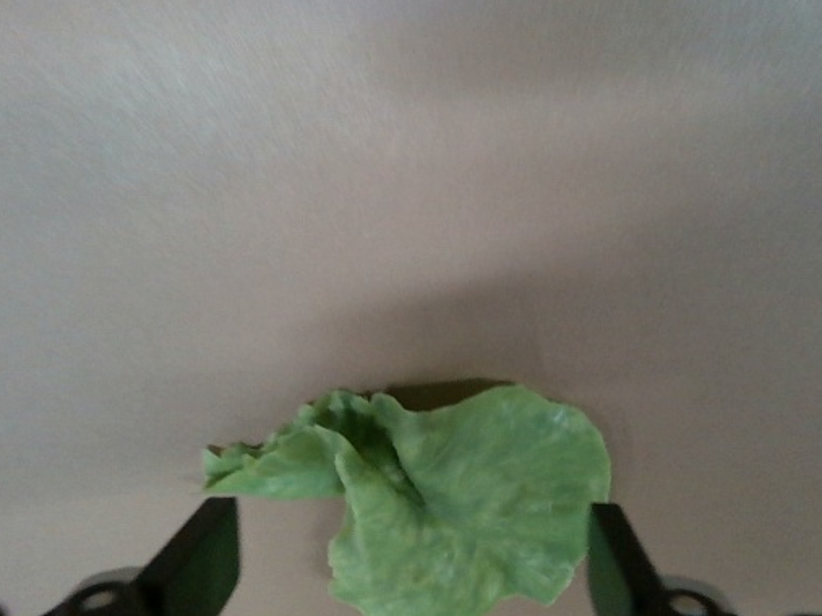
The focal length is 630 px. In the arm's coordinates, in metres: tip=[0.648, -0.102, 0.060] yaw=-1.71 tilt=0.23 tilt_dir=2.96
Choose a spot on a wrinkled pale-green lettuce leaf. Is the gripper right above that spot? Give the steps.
Wrinkled pale-green lettuce leaf: pixel (458, 513)
Going straight down, the gripper lands at: (424, 434)
Error right in the picture: about 0.011 m
Error up in the picture: about -0.037 m
Picture right, in the arm's axes = (cos(yaw), sin(yaw)) = (cos(-1.71), sin(-1.71)) = (-0.139, -0.990)
Picture up, in the arm's axes = (-sin(yaw), cos(yaw)) = (0.990, -0.139)
Move = error right * picture right + error up * picture up = 0.011 * (-0.139, -0.990) + (-0.037) * (0.990, -0.139) = (-0.038, -0.006) m
Goal = tip + move = (0.648, -0.102) + (-0.038, -0.006) = (0.610, -0.108) m
Distance to move = sqrt((-0.038)^2 + (-0.006)^2) = 0.038 m
Lined up (within 0.02 m)? 0.038 >= 0.02, so no
